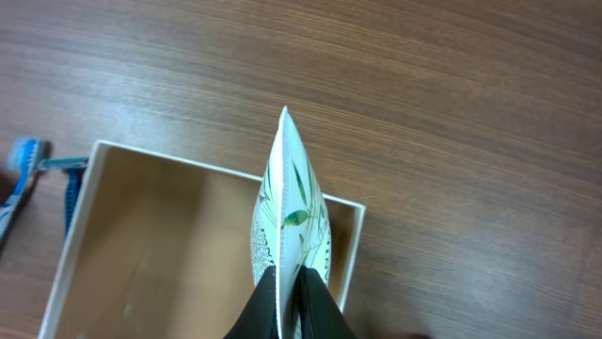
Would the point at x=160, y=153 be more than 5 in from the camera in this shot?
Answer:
Yes
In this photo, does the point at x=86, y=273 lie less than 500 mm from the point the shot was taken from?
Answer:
Yes
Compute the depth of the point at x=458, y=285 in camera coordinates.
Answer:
29.9 cm
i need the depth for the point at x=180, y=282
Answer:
29.5 cm
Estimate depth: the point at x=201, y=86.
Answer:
31.2 cm
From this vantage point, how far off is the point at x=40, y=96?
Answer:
30.9 cm
